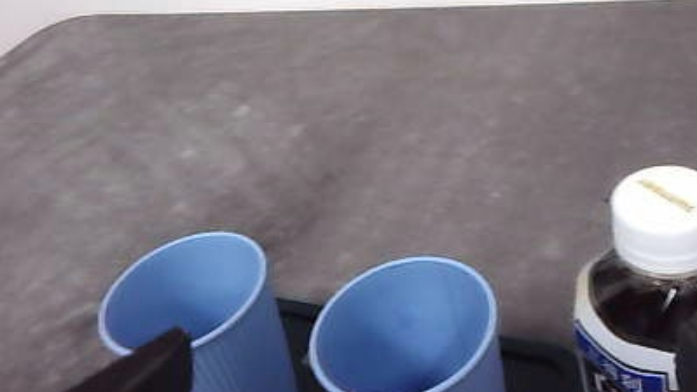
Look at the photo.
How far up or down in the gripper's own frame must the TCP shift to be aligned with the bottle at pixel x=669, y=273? 0.038 m down.
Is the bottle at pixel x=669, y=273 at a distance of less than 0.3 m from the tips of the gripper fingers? Yes.
